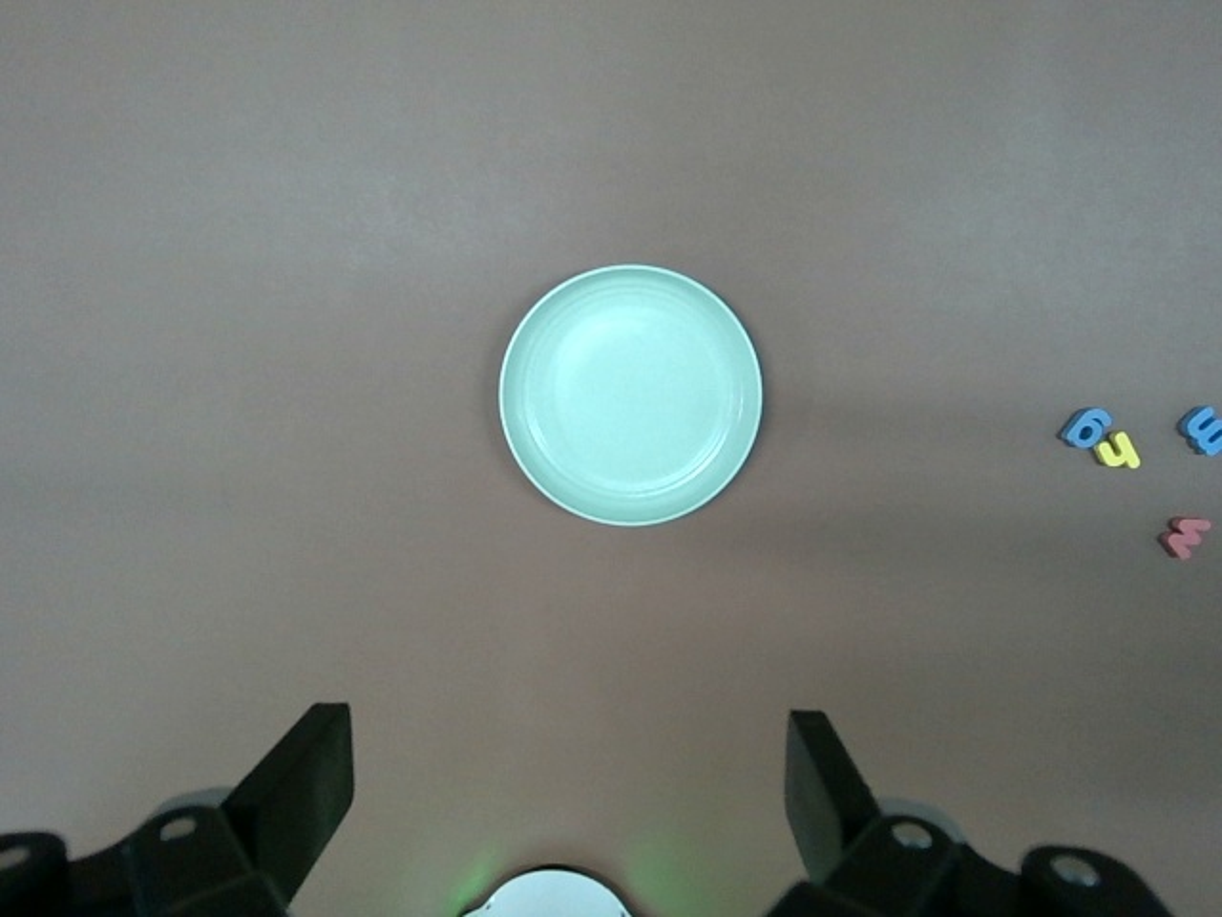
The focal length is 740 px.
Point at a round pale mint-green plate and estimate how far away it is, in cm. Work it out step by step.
Location: (631, 373)
Edges: (501, 395), (760, 395)
Apparent size = 760 - 501 = 259 px
Physical size ≈ 19.8 cm
Depth = focal length * physical size / apparent size = 740 * 19.8 / 259 = 56.6 cm
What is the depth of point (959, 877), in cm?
9.9
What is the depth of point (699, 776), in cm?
66.0
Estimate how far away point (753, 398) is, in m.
0.56
